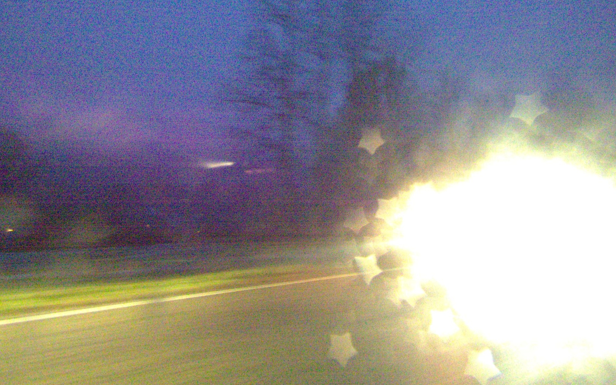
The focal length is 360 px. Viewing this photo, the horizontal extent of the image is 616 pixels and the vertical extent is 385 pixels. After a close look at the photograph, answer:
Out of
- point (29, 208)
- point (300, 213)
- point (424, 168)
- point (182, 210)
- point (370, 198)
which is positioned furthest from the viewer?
point (370, 198)

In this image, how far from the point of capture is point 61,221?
14.9 m

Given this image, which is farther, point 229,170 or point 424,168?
point 424,168

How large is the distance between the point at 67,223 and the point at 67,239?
62cm

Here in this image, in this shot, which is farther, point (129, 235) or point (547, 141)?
point (547, 141)

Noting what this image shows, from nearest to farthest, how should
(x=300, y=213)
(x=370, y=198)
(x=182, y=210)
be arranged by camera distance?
(x=300, y=213)
(x=182, y=210)
(x=370, y=198)

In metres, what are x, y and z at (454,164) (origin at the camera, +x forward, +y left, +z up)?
(51.60, -21.67, 3.99)

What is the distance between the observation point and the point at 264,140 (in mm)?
18024

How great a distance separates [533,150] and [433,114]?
2117 centimetres

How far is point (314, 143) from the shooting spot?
17021 mm

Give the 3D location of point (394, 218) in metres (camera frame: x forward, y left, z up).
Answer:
(17.88, -4.43, -1.29)

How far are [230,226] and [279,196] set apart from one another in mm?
2922

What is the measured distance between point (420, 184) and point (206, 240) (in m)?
35.1

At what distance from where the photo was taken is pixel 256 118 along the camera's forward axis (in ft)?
51.7

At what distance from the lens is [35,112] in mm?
1436

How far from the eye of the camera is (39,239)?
577 inches

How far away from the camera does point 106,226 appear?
1559 centimetres

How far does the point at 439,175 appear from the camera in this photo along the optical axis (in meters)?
51.9

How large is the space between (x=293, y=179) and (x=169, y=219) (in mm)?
6224

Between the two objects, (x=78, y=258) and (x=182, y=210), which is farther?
(x=182, y=210)

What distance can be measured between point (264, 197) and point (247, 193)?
259cm

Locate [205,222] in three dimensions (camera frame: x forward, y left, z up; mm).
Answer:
(17002, 4771, -1353)

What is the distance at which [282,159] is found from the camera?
1852 centimetres
